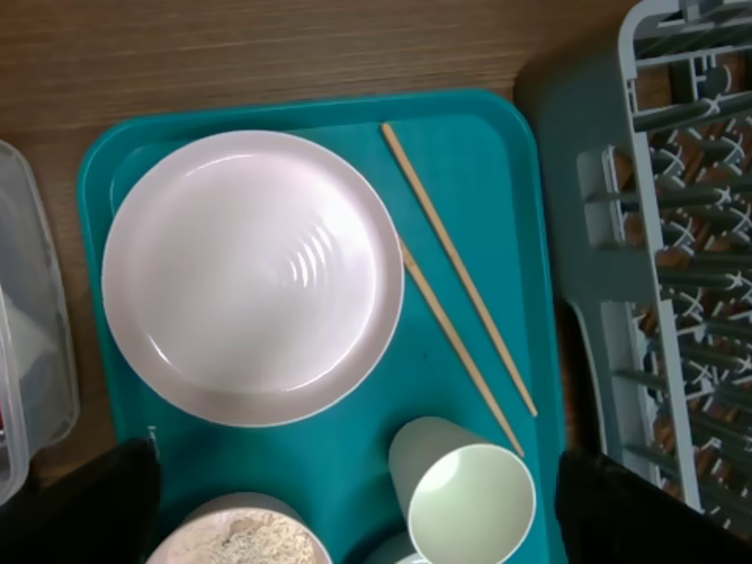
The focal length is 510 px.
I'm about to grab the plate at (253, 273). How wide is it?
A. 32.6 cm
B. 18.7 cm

B. 18.7 cm

